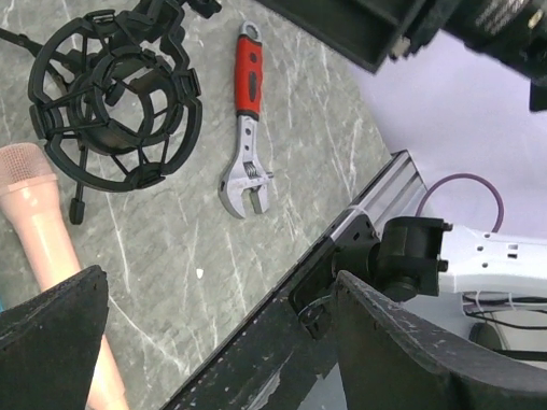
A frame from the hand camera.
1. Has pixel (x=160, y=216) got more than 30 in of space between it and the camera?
No.
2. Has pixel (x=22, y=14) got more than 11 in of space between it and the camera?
Yes.
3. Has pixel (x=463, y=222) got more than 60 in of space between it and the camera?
No.
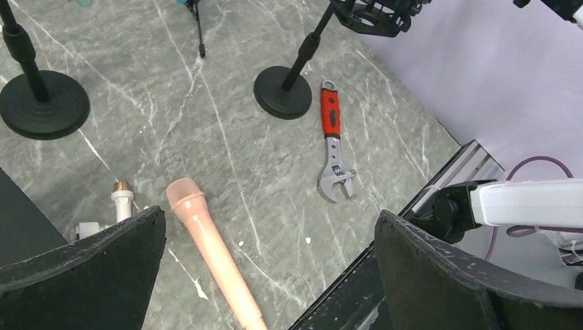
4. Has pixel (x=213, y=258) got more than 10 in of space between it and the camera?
Yes.
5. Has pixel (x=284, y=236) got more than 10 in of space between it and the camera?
Yes.
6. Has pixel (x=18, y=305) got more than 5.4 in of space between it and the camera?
No.
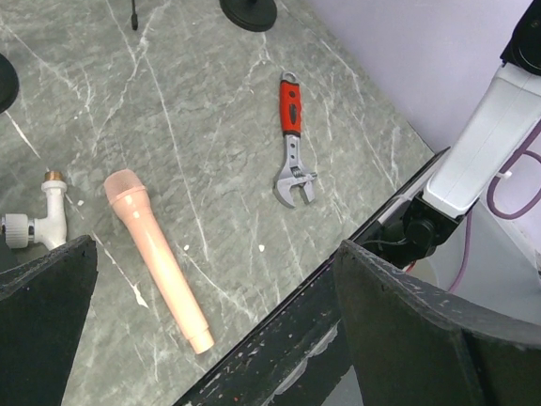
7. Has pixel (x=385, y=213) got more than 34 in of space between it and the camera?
No.
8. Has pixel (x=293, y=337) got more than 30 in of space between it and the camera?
No.
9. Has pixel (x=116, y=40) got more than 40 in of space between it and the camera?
No.
